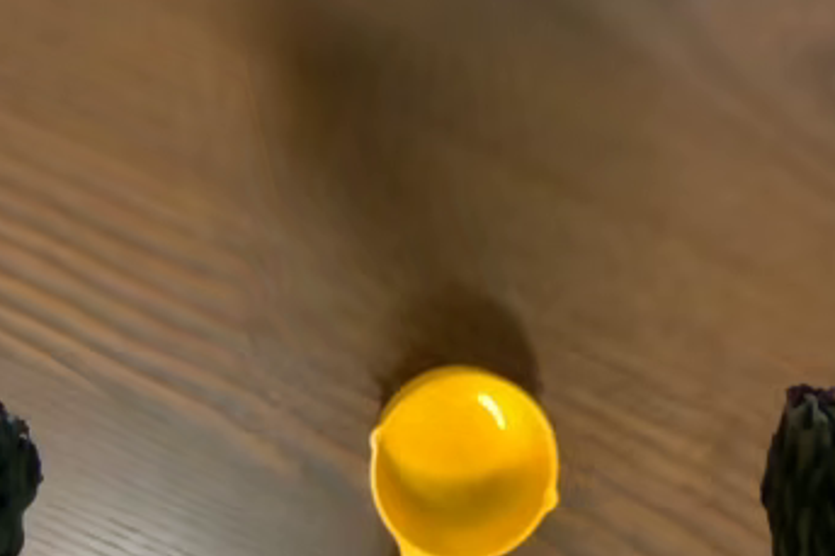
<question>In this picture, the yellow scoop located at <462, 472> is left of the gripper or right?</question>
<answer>right</answer>
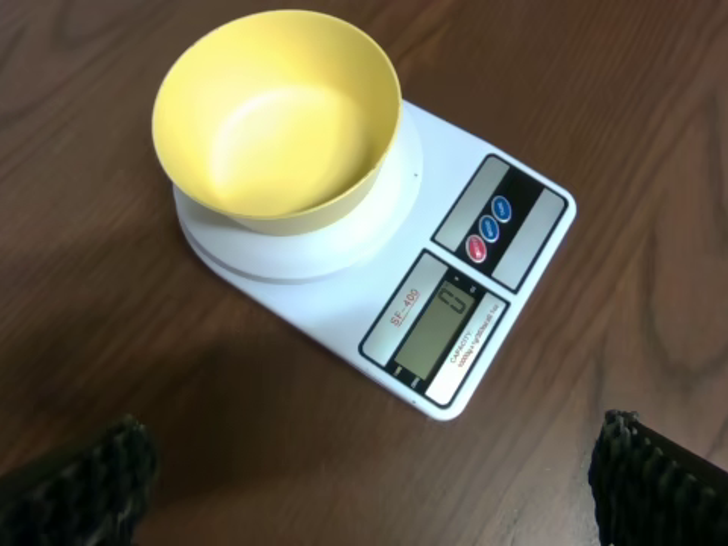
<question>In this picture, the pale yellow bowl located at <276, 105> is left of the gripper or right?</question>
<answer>left</answer>
